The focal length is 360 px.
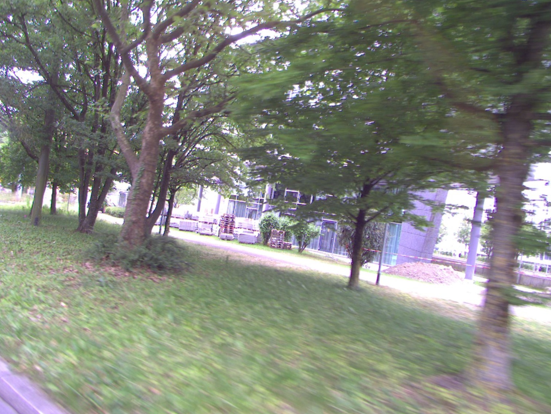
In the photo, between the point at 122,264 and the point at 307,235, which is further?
the point at 307,235

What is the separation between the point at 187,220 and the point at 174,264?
25110 millimetres

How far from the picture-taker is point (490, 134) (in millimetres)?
3225

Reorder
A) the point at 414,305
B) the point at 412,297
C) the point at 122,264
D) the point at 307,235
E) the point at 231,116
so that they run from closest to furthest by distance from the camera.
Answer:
the point at 231,116, the point at 122,264, the point at 414,305, the point at 412,297, the point at 307,235

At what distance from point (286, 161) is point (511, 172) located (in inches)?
305

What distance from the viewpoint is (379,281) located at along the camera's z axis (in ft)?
40.3

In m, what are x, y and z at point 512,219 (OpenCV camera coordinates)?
(2.26, 0.12, 3.52)

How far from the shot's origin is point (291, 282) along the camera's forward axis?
9345 mm

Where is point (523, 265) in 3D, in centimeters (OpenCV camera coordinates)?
(238, 54, 353)

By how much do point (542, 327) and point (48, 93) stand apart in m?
18.9

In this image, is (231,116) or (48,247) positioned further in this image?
(48,247)

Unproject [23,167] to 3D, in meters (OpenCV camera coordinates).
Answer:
(-14.05, -2.11, 19.71)

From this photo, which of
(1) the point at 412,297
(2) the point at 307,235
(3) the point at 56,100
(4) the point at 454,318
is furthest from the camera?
(2) the point at 307,235

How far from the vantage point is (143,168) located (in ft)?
26.4

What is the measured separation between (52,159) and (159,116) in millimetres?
12504

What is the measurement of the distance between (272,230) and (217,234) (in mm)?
6342

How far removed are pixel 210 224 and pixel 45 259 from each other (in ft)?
70.4

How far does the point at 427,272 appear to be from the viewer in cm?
1653

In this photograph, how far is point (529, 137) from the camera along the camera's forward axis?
3.58 m

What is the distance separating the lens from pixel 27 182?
19.6 m

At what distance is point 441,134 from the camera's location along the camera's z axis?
3.77m

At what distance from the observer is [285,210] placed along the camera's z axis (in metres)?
11.7
